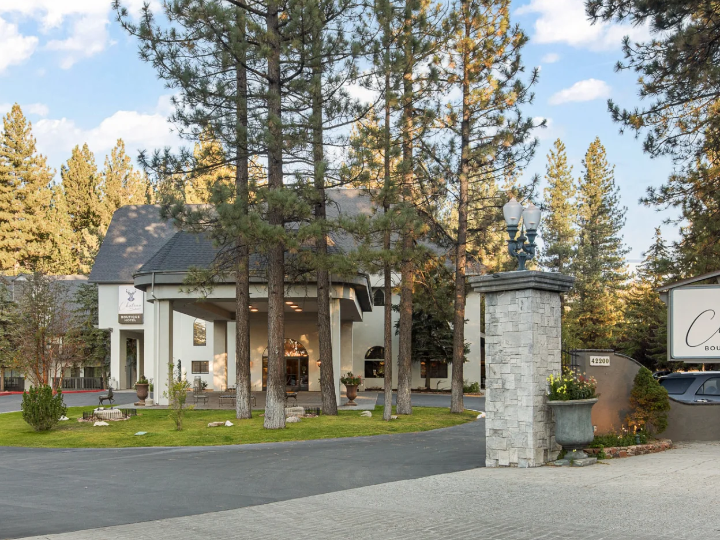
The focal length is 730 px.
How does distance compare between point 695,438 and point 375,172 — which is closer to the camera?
point 695,438

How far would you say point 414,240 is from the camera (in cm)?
2374

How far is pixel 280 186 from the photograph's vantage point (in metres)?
20.1

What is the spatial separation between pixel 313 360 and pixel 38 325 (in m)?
15.8

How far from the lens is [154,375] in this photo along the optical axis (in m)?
28.9

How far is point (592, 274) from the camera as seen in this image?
47.7m

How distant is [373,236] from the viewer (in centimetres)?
2314

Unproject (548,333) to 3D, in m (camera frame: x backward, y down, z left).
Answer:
(-12.49, 1.08, -3.16)

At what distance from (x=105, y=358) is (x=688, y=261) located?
1386 inches

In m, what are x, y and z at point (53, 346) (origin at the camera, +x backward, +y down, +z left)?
(-23.09, 2.49, 9.99)

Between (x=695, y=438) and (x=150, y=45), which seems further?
(x=150, y=45)

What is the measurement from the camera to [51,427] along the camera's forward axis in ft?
62.5

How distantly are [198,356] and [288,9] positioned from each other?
22292mm

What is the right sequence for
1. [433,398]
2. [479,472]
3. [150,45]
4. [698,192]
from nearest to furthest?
[479,472]
[150,45]
[698,192]
[433,398]

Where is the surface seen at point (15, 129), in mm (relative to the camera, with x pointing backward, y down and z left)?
(-60980, -11992, 29406)

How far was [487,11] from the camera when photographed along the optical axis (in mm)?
24595

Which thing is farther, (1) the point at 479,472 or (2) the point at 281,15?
(2) the point at 281,15

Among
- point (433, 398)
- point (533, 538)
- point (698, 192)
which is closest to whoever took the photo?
point (533, 538)

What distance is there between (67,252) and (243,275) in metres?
43.0

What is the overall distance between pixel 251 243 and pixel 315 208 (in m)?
4.49

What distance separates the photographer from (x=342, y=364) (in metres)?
35.2

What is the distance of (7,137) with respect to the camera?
6066 centimetres

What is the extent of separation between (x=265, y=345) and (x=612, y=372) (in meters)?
22.6
